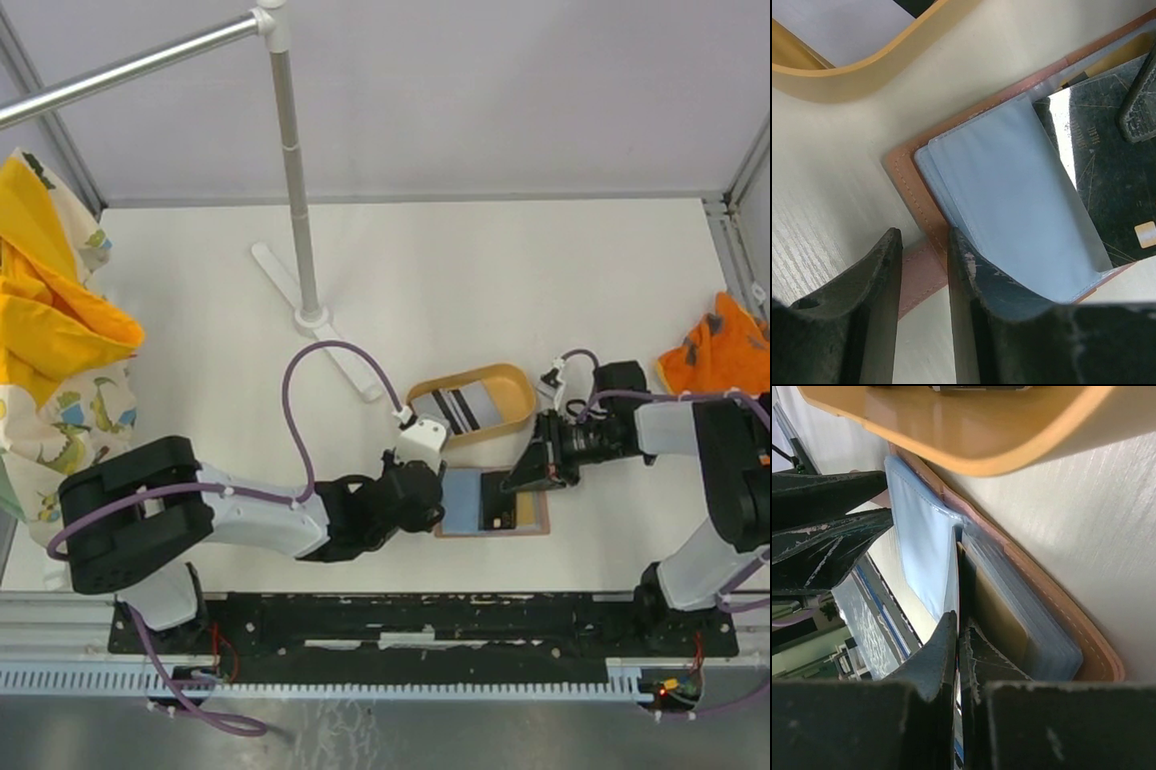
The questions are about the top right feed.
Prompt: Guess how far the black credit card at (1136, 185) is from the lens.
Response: Somewhere near 161 millimetres.

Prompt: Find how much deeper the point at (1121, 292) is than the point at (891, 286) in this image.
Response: Looks like 74 millimetres.

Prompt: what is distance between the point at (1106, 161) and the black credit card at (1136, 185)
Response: Best guess: 17 millimetres.

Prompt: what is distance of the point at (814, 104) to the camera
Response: 144 millimetres, roughly.

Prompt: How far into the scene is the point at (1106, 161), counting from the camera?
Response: That's 161 millimetres.

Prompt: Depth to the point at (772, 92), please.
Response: Estimated at 139 millimetres.

